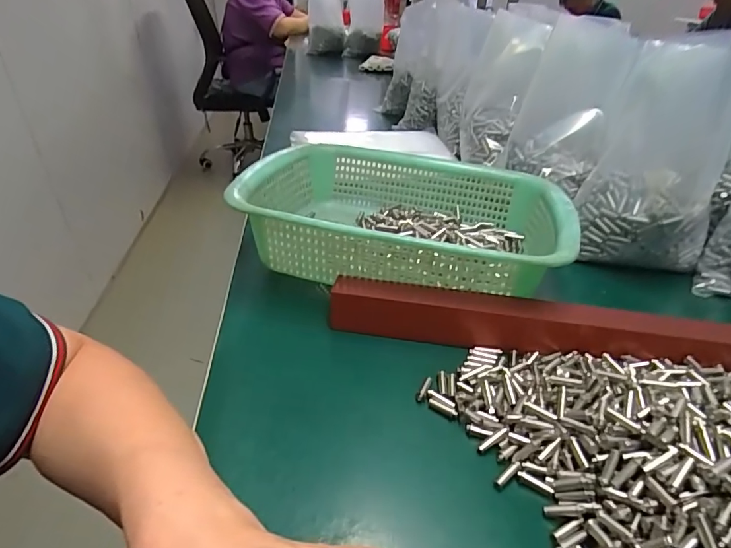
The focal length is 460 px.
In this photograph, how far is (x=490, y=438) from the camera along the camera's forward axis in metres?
0.28

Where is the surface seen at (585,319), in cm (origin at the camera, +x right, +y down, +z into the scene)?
(16.6, 3.5, 33.7)

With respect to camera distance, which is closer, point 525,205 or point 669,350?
point 669,350

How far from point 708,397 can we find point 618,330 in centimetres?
7.6

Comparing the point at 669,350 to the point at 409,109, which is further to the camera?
the point at 409,109

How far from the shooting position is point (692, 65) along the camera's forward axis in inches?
14.98

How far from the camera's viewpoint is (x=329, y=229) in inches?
13.99

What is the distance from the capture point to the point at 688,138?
0.42m

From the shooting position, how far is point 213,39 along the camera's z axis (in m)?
2.14

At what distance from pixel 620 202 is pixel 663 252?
2.69 inches

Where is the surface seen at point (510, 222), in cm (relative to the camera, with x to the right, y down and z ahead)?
(16.7, -5.9, 51.7)

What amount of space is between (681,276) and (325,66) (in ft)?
5.27

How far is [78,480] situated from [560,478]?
263mm

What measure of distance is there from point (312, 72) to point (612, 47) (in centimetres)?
153.5

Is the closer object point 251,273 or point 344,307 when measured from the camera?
point 344,307

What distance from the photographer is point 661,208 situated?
422 millimetres

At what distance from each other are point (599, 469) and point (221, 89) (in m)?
2.64

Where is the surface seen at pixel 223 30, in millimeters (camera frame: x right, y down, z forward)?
(-671, -1155, 2209)

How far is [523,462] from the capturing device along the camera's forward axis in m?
0.27

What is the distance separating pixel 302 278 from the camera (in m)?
0.41

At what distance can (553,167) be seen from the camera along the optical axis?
52.0 centimetres

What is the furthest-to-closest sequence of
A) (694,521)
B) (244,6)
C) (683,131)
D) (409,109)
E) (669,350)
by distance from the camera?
(244,6) → (409,109) → (683,131) → (669,350) → (694,521)

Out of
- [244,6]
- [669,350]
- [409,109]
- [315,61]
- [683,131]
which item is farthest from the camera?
[244,6]
